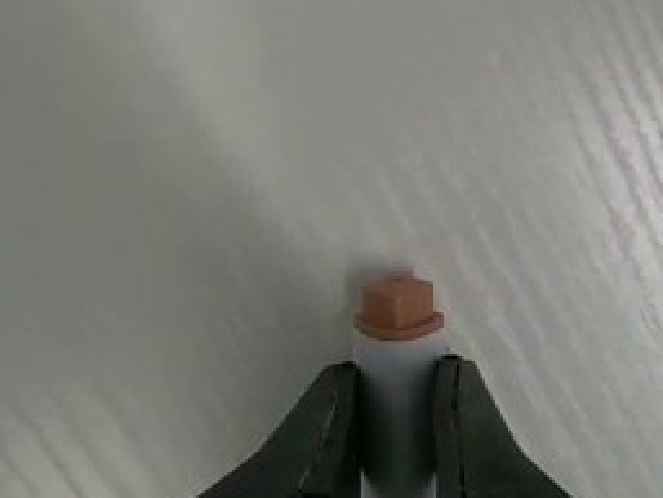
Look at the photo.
<question>Say how much deeper point (148, 390) sits than point (455, 419).</question>
<answer>3.2 centimetres</answer>
<question>Tell me how far into the scene point (58, 450) sits, measured from the camera.</question>
<answer>15.0 centimetres</answer>
<question>Tell me the distance between the camera and point (336, 194).</question>
<answer>14.5 centimetres</answer>
<question>How far off is point (455, 419) from point (58, 450)?</question>
<answer>6.3 centimetres</answer>
